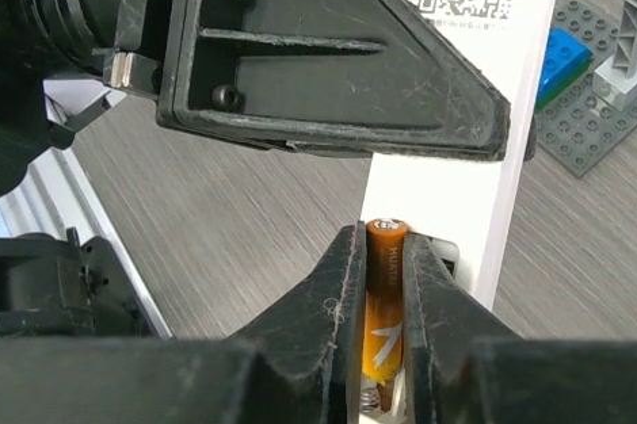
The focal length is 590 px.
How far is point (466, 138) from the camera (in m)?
0.133
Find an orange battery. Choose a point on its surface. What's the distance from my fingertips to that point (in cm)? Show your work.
Where the fingertips would meet: at (384, 244), depth ≈ 14.9 cm
Orange battery: at (386, 230), depth ≈ 13.8 cm
Forward = object depth − fingertip depth = 13.8 − 14.9 = -1.1 cm
Right of the fingertips ≈ 0.1 cm
Down from the fingertips ≈ -0.4 cm
Straight-line distance = √(forward² + right² + down²) = √((-1.1)² + 0.1² + (-0.4)²) = 1.2 cm
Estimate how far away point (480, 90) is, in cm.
13.3
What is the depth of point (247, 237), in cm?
51.3
